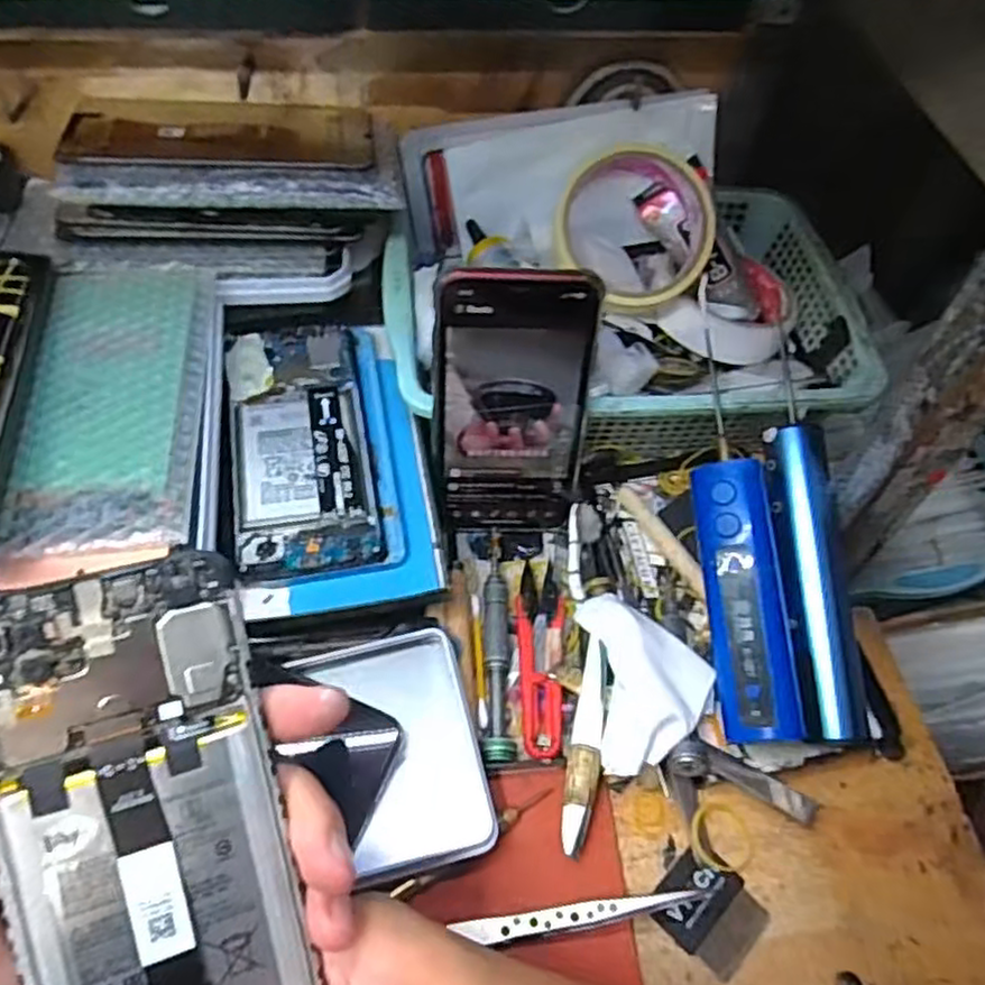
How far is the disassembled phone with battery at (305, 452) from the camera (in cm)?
41.0
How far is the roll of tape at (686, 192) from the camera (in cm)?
45.7
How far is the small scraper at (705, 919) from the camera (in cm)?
33.0
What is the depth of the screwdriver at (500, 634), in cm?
38.9
